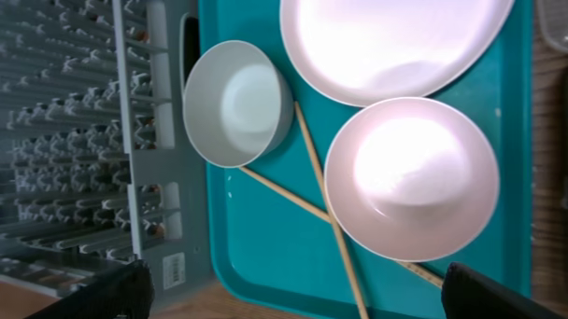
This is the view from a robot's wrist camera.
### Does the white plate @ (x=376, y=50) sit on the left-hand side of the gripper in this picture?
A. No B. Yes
A

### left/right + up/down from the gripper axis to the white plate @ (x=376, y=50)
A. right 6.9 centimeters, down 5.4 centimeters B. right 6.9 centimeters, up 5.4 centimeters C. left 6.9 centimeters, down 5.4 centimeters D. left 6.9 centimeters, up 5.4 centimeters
B

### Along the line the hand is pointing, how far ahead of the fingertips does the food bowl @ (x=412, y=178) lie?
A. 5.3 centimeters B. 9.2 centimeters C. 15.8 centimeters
C

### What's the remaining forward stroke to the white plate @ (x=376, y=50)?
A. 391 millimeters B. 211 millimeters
B

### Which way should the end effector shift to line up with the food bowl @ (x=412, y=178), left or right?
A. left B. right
B

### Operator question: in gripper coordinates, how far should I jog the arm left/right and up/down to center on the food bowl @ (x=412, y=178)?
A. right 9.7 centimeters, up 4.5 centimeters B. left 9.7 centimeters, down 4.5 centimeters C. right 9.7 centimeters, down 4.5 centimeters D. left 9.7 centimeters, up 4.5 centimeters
C

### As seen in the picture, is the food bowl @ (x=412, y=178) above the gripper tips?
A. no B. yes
B

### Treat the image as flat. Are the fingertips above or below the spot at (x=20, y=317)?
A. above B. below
A

